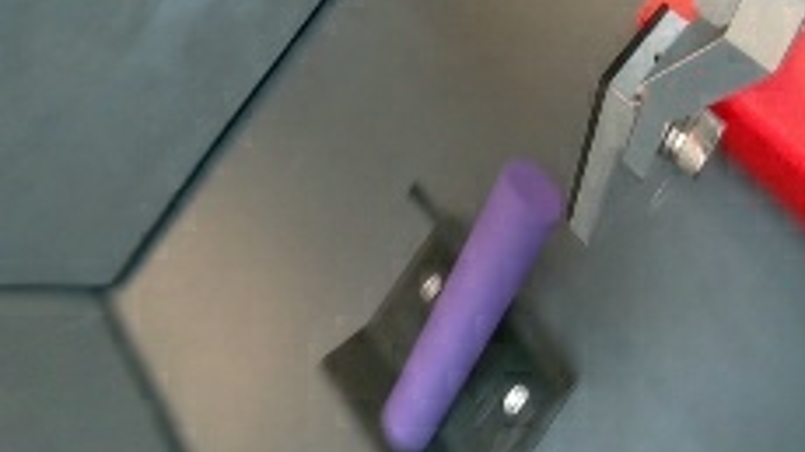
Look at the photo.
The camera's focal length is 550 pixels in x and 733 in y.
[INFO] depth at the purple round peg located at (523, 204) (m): 0.249
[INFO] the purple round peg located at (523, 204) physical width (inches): 1.2
